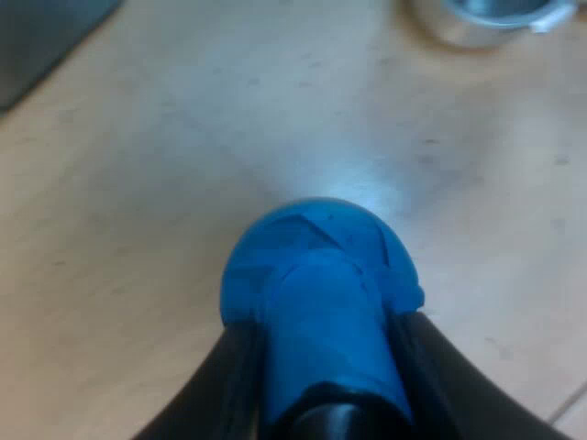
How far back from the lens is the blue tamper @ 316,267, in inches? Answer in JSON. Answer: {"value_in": 4.7}
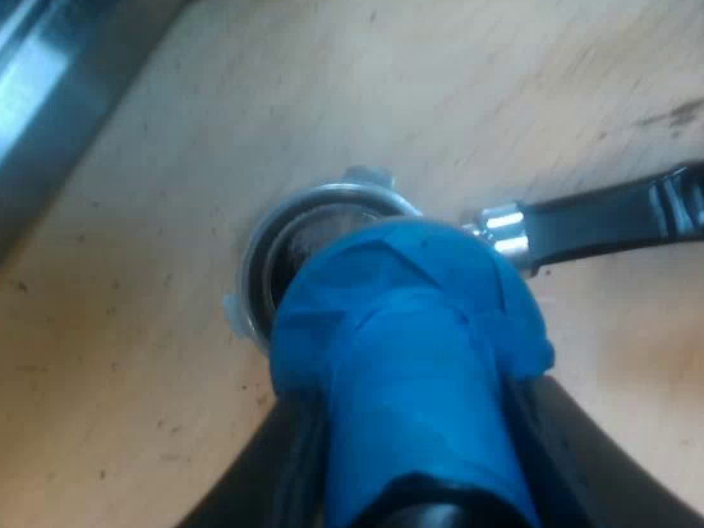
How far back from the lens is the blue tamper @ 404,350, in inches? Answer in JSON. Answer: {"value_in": 4.2}
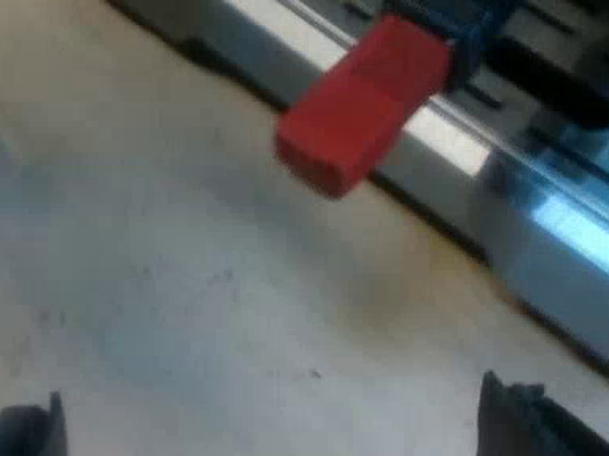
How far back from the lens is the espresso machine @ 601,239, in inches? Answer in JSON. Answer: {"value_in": 13.0}
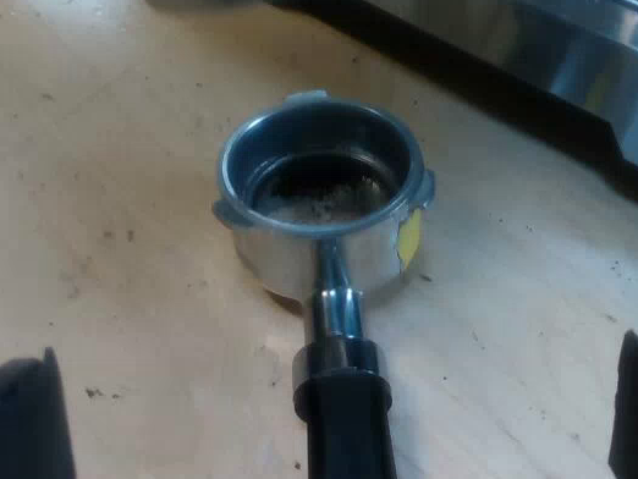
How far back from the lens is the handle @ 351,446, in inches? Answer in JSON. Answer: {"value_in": 6.9}
